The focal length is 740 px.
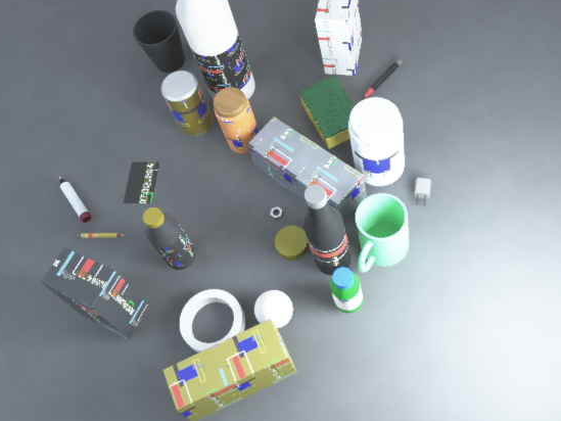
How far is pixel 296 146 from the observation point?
125.5 centimetres

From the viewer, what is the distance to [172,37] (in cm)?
138.1

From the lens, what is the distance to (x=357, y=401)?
1125mm

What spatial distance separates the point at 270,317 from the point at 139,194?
1.204ft

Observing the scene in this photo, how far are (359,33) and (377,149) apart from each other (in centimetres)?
32.6

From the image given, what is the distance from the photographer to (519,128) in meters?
1.28

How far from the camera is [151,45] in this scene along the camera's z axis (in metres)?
1.38

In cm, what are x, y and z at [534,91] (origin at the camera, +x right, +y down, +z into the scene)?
(45.4, -21.2, 131.0)

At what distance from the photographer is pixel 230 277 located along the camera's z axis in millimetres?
1250

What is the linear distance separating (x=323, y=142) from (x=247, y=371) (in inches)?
17.88

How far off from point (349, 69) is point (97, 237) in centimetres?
55.1

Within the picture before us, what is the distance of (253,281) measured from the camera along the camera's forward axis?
124.0cm

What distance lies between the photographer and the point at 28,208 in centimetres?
138.1

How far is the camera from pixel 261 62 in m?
1.44

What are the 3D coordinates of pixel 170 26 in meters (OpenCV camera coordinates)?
(-0.214, -0.358, 1.435)

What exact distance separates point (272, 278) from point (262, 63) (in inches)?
17.62

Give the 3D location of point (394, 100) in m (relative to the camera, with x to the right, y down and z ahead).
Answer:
(0.209, -0.201, 1.351)

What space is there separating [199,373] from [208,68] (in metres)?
0.53
